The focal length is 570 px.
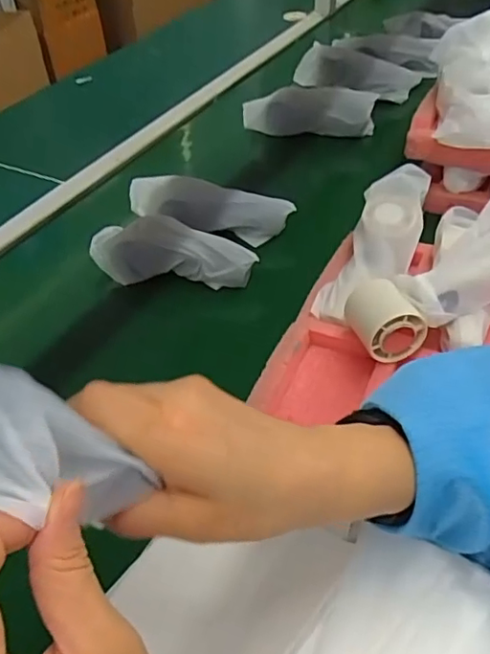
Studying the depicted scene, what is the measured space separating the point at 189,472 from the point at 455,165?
1.789 feet

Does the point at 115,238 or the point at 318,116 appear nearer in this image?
the point at 115,238

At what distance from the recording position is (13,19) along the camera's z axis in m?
2.114

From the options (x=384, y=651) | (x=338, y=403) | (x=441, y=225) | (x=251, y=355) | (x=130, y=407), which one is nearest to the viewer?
(x=130, y=407)

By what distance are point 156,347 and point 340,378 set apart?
0.236 metres

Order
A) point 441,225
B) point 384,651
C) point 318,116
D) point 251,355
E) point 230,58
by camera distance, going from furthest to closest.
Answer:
point 230,58, point 318,116, point 251,355, point 441,225, point 384,651

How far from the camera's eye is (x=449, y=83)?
66.5 centimetres

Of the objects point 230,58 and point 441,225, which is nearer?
point 441,225

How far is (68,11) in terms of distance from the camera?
2.229 meters

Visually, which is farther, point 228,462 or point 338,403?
point 338,403

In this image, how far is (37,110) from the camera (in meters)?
1.023

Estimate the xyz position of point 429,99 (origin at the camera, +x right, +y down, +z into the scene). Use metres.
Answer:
(0.222, -0.274, 0.707)

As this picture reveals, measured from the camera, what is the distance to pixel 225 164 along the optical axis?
2.972ft

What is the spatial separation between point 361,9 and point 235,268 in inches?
38.47

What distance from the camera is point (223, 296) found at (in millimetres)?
652

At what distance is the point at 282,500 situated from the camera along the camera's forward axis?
25.2cm

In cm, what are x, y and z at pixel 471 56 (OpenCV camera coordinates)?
(26.8, -31.9, 69.6)

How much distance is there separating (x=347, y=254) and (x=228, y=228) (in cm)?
15.6

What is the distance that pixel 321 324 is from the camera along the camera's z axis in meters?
0.540

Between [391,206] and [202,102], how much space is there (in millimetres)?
486

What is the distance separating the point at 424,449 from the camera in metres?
0.303

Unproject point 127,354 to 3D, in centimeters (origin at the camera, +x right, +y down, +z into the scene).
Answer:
(-13.4, 3.2, 64.8)

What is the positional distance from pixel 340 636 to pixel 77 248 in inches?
67.01
